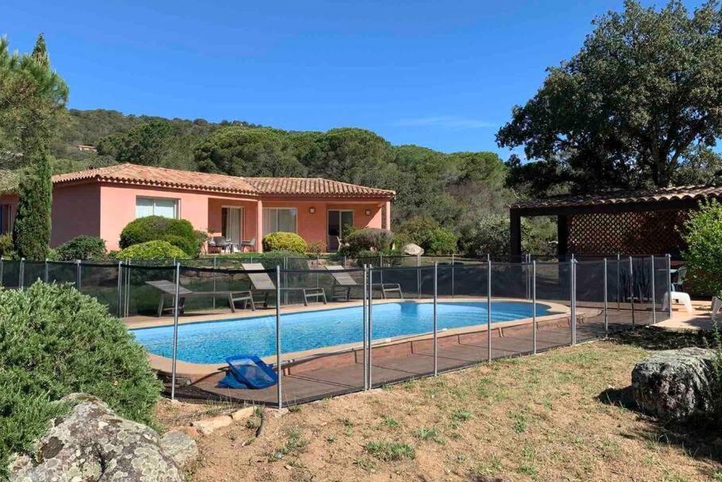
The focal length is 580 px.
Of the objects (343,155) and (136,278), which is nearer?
(136,278)

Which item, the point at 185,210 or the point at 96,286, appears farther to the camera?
the point at 185,210

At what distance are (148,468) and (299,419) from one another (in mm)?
1824

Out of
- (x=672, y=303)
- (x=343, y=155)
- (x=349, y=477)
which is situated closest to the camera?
(x=349, y=477)

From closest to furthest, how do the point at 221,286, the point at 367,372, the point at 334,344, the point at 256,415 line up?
the point at 256,415 < the point at 367,372 < the point at 334,344 < the point at 221,286

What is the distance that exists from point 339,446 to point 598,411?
268cm

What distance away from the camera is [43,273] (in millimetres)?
10112

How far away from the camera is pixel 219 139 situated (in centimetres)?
3741

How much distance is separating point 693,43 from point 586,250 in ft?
24.4

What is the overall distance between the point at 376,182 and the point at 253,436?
30941 mm

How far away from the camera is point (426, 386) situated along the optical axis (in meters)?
6.20

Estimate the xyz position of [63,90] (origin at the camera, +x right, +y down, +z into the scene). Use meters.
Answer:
(-7.04, -3.55, 13.55)

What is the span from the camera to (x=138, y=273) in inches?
371

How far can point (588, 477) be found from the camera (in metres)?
4.10

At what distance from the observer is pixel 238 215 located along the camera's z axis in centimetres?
2595

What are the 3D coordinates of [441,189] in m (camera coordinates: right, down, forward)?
(5.14, -3.28, 36.89)

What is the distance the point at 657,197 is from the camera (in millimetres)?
15783

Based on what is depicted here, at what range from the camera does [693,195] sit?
49.3ft

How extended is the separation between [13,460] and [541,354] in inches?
264

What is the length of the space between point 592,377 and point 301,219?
20.5 meters

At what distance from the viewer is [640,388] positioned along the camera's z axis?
18.5 feet

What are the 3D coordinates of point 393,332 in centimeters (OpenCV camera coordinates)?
(52, 148, 930)

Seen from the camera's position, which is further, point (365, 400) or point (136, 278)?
point (136, 278)
